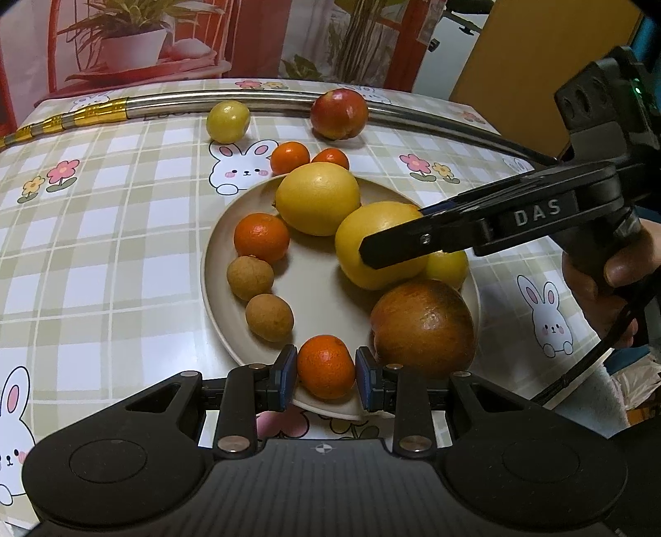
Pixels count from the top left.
Is it the surface at (x=153, y=403) or the surface at (x=397, y=171) that's closer to the camera? The surface at (x=153, y=403)
How far would I have to move to get from the surface at (x=523, y=302) to the surface at (x=177, y=352) in a straight line (centimetres)? Approximately 29 centimetres
Of the surface at (x=182, y=162) and the surface at (x=272, y=398), which one is farther from the camera? The surface at (x=182, y=162)
The surface at (x=299, y=221) vs the surface at (x=177, y=352): how much deeper into the scene is the first (centimetres)? Approximately 4 centimetres
The surface at (x=523, y=302) is how far from the camera (centimetres)? Approximately 25 centimetres
